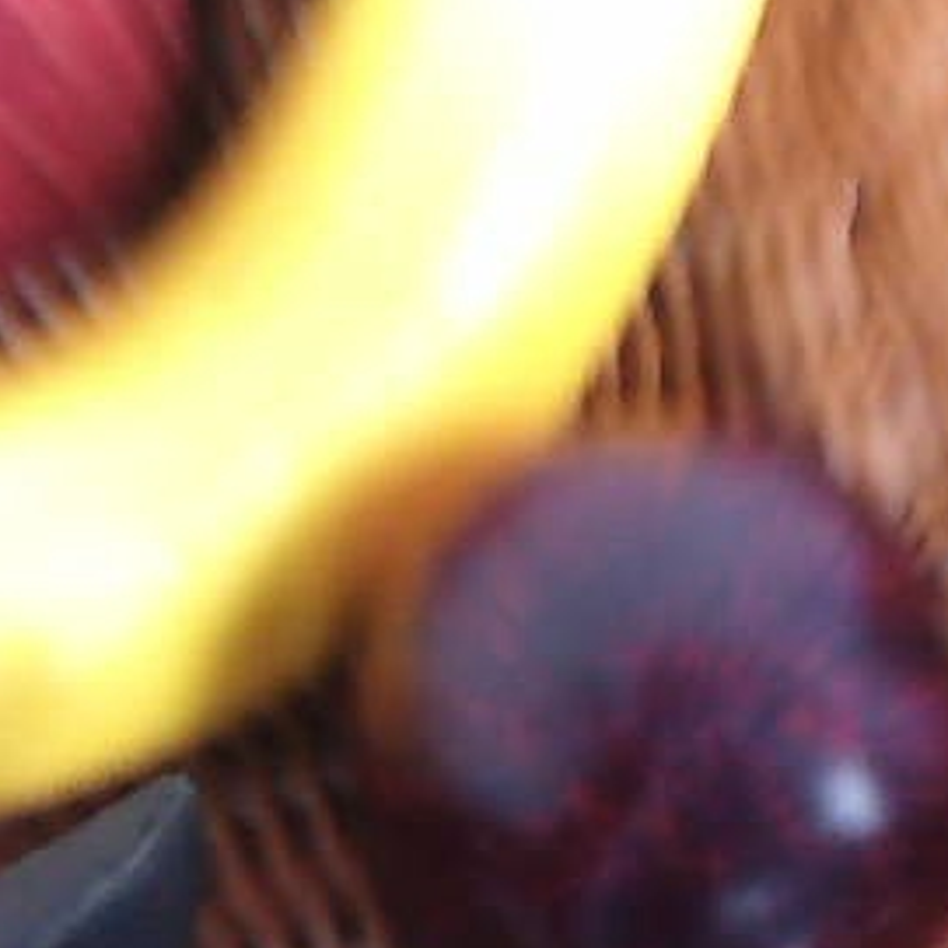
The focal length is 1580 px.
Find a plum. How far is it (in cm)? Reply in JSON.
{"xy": [676, 760], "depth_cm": 12.1}
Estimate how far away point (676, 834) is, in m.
0.120
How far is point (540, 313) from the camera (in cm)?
15.2
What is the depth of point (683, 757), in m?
0.121
